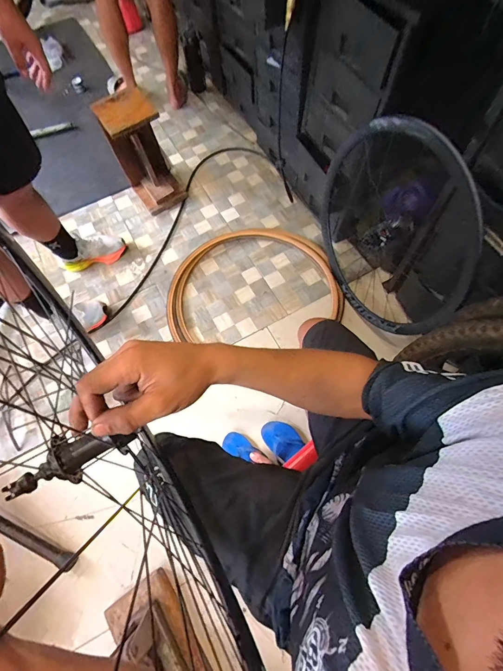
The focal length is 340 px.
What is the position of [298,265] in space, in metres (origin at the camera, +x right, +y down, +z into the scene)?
(0.189, -0.283, 1.368)

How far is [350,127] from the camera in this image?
1.061 m

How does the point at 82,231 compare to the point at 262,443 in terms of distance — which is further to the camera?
the point at 82,231

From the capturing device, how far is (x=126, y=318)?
133.7 cm

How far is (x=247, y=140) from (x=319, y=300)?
3.228 ft

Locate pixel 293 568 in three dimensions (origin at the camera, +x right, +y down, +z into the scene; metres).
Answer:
(0.061, 0.339, 0.494)

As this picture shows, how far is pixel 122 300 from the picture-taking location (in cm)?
137.6

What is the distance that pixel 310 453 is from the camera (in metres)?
0.693

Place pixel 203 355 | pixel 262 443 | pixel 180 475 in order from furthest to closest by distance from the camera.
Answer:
pixel 262 443
pixel 180 475
pixel 203 355

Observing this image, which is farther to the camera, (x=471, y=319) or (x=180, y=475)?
(x=471, y=319)

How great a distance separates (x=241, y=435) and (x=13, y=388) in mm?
815

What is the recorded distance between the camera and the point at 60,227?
1.244 meters

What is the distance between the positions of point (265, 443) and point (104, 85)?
2094 millimetres

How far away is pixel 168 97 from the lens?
5.958 ft

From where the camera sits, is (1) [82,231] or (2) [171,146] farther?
(2) [171,146]

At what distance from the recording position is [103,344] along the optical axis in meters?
1.286

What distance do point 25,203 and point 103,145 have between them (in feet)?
2.635

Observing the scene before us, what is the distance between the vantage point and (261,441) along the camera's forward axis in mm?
1116

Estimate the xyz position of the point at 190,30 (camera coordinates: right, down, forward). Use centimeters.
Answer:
(-30.2, -150.8, 168.1)

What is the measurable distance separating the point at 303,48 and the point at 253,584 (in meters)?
1.462

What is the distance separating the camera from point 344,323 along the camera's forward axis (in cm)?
130.0

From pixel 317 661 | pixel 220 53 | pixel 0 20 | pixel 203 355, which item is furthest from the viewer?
pixel 220 53

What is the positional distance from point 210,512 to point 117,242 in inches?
46.95
